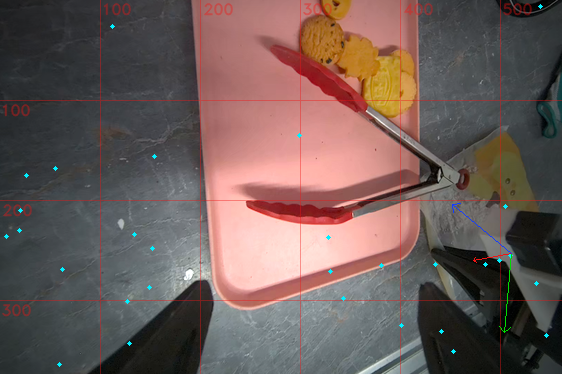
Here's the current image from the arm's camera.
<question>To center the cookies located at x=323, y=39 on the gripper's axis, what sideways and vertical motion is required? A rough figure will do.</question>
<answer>Right by 10 mm, then up by 86 mm.</answer>
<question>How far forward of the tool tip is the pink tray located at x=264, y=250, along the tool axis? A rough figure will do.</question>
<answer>88 mm.</answer>
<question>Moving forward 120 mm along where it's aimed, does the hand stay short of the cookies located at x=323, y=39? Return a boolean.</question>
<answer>True</answer>
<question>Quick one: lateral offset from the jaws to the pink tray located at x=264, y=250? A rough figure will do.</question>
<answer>Left by 41 mm.</answer>
